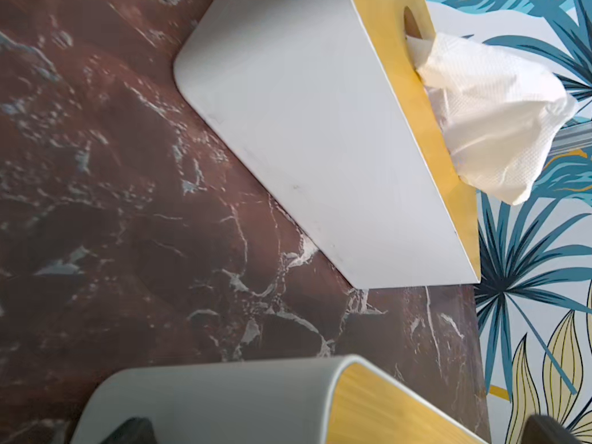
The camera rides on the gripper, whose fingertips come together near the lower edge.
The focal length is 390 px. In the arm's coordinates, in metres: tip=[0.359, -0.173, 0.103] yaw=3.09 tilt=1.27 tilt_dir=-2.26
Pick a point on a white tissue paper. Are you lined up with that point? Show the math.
White tissue paper: pixel (501, 103)
Where the gripper would land if it went straight down: (114, 422)
Error right in the image ~ 0.091 m
Error up in the image ~ 0.139 m
Image right, in the arm's axes = (cos(yaw), sin(yaw)) = (cos(3.09), sin(3.09)) = (-0.999, 0.052)
Image up, in the arm's axes = (-sin(yaw), cos(yaw)) = (-0.052, -0.999)
Move = error right * image right + error up * image up = 0.091 * (-0.999, 0.052) + 0.139 * (-0.052, -0.999) = (-0.098, -0.134) m
Goal = tip + move = (0.359, -0.173) + (-0.098, -0.134) = (0.261, -0.307) m
Distance to move = sqrt((-0.098)**2 + (-0.134)**2) = 0.166 m
Lined up (within 0.02 m)? 0.166 >= 0.02, so no
